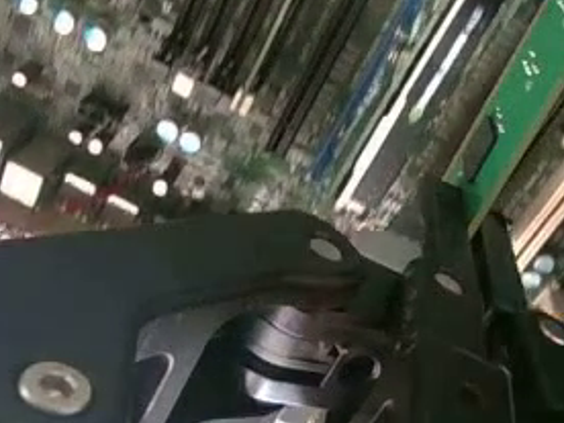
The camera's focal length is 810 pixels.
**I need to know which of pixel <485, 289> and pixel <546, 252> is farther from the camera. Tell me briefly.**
That's pixel <546, 252>.

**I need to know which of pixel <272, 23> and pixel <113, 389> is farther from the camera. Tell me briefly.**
That's pixel <272, 23>.

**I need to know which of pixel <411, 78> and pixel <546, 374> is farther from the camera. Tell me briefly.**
That's pixel <411, 78>.

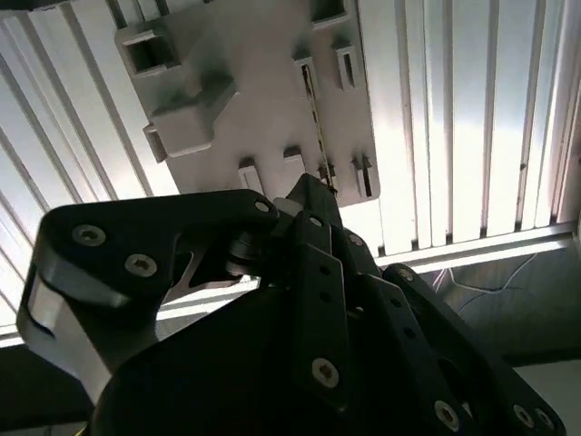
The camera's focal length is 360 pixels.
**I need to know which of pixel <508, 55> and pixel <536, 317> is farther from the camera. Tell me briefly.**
That's pixel <536, 317>.

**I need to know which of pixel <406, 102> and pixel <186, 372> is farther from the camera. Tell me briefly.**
That's pixel <406, 102>.

